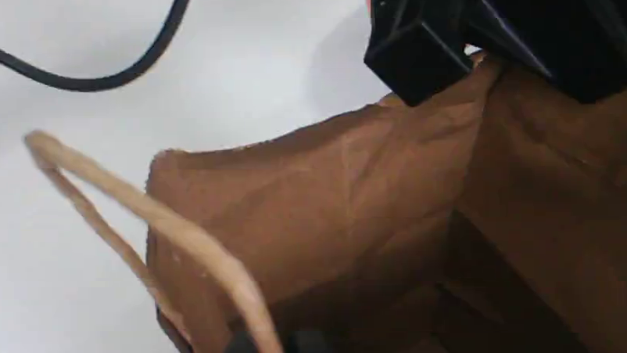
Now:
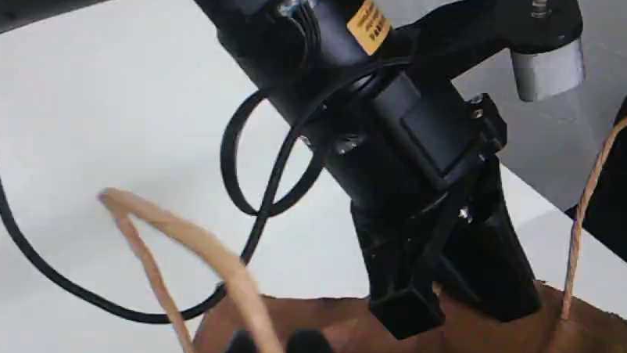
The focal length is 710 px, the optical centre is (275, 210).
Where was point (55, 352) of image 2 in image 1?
[14, 222]
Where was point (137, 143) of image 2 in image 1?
[105, 0]
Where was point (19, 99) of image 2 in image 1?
out of view
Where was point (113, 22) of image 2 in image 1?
out of view
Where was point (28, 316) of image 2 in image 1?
out of view
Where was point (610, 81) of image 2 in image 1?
out of view
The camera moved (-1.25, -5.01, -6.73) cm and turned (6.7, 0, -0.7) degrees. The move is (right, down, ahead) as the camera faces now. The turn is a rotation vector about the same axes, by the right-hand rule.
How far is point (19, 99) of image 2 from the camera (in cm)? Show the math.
Same point in image 1: out of view, so can't triangulate
Depth ~ 86.0 cm
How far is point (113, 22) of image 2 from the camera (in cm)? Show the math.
Same point in image 1: out of view, so can't triangulate
Depth ~ 96.1 cm
